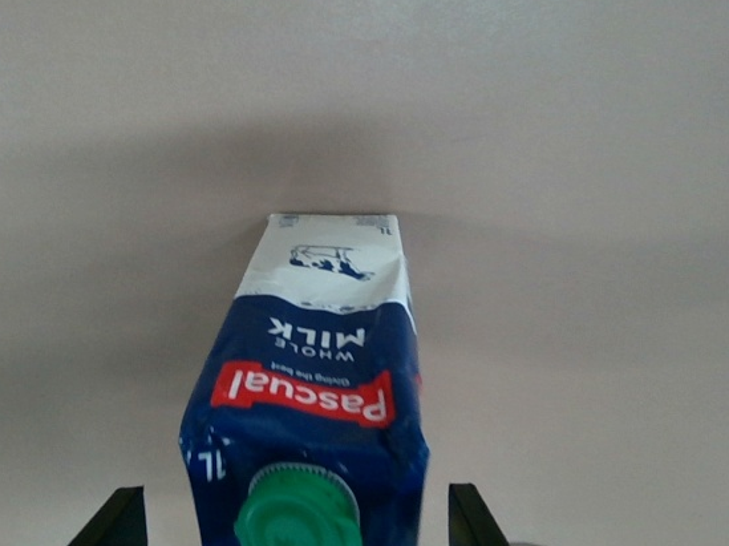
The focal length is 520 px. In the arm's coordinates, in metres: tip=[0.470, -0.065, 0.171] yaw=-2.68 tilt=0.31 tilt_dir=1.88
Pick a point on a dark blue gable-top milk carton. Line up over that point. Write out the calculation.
Dark blue gable-top milk carton: pixel (315, 369)
Going straight down, the gripper lands at: (296, 493)
Gap right in the picture ~ 0.005 m
Gap up in the picture ~ 0.031 m
Picture right, in the arm's axes = (cos(yaw), sin(yaw)) = (cos(-2.68), sin(-2.68)) = (-0.895, -0.445)
Picture up, in the arm's axes = (-sin(yaw), cos(yaw)) = (0.445, -0.895)
Move = gap right * picture right + gap up * picture up = 0.005 * (-0.895, -0.445) + 0.031 * (0.445, -0.895) = (0.009, -0.030) m
New position = tip + move = (0.470, -0.065) + (0.009, -0.030) = (0.479, -0.095) m
Length of the move = sqrt(0.009**2 + (-0.030)**2) = 0.031 m
Lined up already (within 0.02 m)? 0.031 >= 0.02, so no
